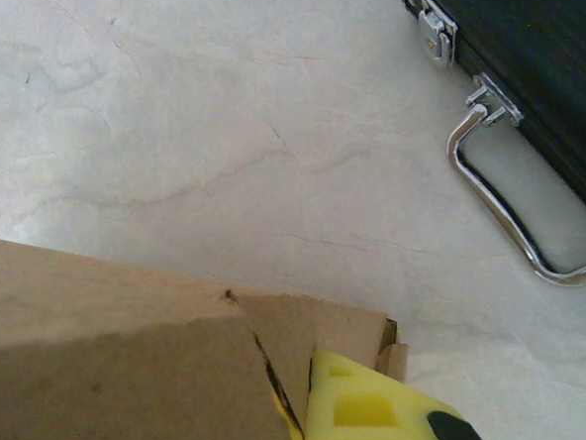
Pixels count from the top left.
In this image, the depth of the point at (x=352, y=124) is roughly 10.2 inches.
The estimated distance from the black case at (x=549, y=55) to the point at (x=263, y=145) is 7.0 inches.
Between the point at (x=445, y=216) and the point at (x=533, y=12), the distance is 4.3 inches.
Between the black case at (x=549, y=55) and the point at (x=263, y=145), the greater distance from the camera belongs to the point at (x=263, y=145).
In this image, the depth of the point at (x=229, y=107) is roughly 11.7 inches.
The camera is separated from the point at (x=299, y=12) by 11.3 inches.
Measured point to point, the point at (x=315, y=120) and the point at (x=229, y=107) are 2.8 inches apart.
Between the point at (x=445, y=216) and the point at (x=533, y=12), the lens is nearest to the point at (x=533, y=12).
